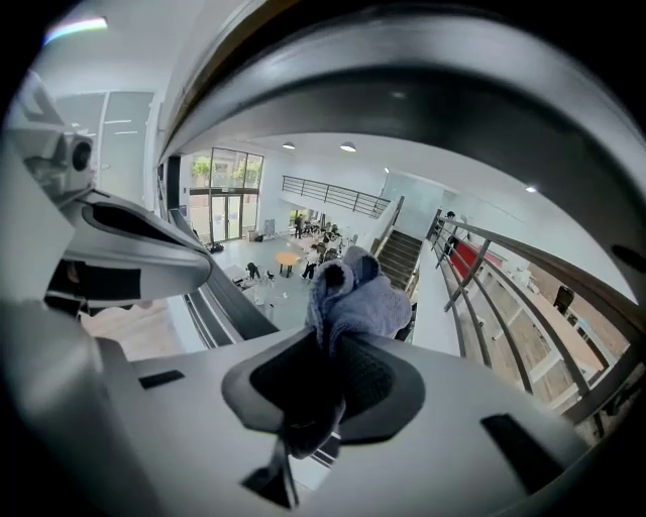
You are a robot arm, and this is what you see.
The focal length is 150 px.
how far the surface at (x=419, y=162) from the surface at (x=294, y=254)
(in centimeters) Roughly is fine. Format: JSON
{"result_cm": 602}

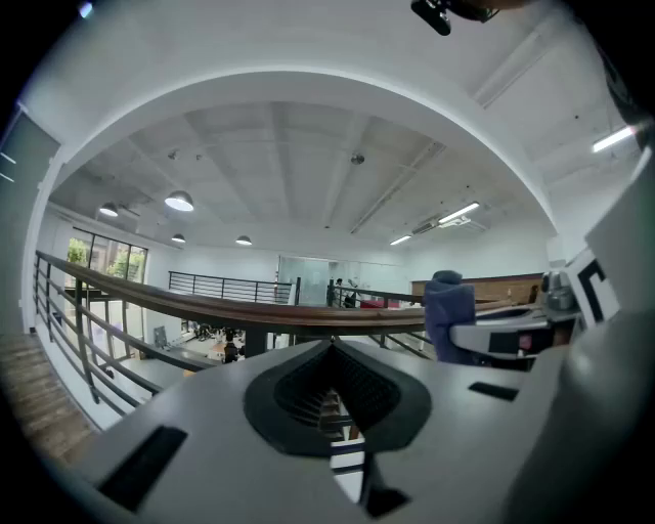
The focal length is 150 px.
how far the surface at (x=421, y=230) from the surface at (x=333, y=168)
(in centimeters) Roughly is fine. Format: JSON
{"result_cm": 319}

